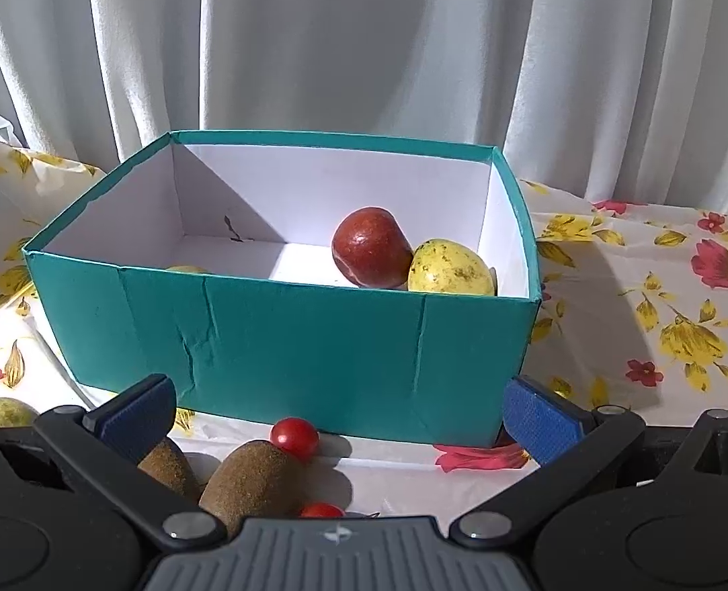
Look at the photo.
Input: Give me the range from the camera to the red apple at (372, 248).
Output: Its depth is about 36.1 cm.
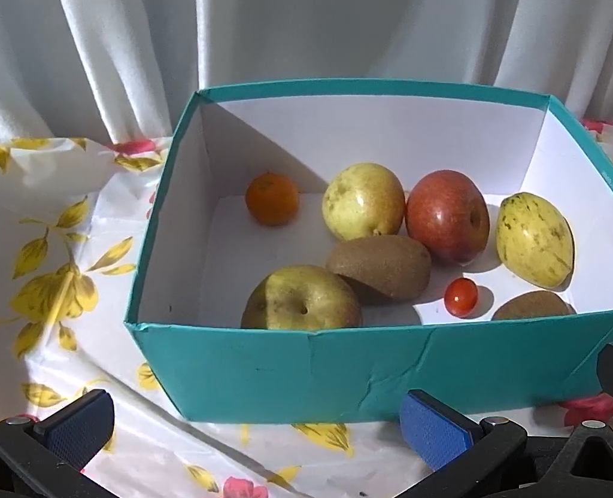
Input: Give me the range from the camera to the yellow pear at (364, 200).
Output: Its depth is about 30.9 cm.
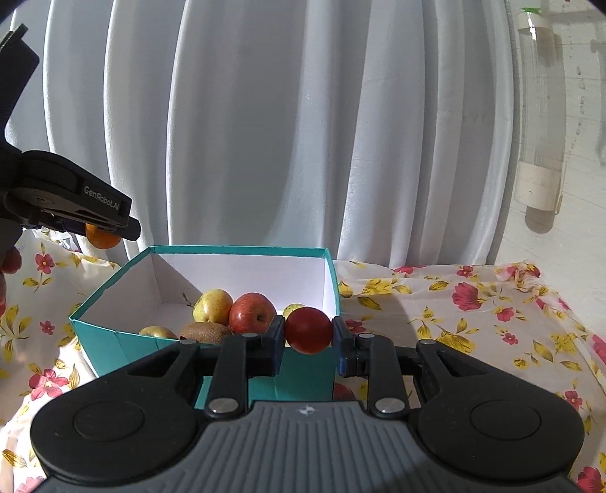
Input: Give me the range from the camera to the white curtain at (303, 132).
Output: Its depth is about 47.7 cm.
